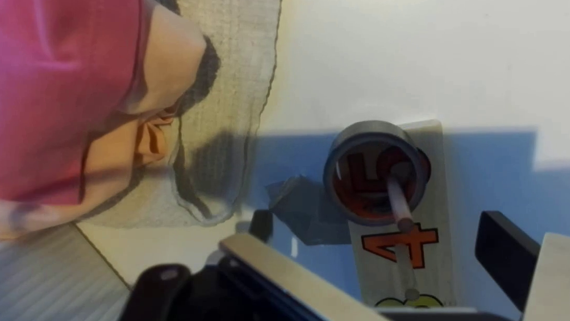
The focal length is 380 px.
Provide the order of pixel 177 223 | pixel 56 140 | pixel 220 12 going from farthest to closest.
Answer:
pixel 177 223 > pixel 220 12 > pixel 56 140

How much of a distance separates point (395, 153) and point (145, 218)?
5.71 inches

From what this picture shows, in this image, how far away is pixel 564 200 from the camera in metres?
0.193

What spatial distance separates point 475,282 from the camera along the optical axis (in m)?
0.217

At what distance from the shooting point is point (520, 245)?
0.127 m

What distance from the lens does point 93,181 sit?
203 millimetres

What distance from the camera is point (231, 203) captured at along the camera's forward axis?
22.5 centimetres

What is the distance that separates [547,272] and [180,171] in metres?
0.180

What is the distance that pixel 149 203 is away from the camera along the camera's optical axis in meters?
0.219

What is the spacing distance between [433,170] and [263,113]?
96mm

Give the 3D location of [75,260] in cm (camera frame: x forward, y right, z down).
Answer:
(24.1, -12.8, 6.1)

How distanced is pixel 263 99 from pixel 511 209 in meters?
0.146

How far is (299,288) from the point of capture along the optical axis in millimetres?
89

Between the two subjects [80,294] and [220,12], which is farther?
[80,294]

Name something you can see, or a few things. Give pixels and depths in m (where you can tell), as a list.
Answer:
- dark ring (372,129)
- wooden rack (383,280): 0.217 m

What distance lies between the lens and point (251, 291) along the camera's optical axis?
0.321 ft

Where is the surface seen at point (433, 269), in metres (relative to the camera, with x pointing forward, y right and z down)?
(0.212, 0.084, 0.062)

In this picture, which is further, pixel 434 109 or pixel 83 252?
pixel 83 252
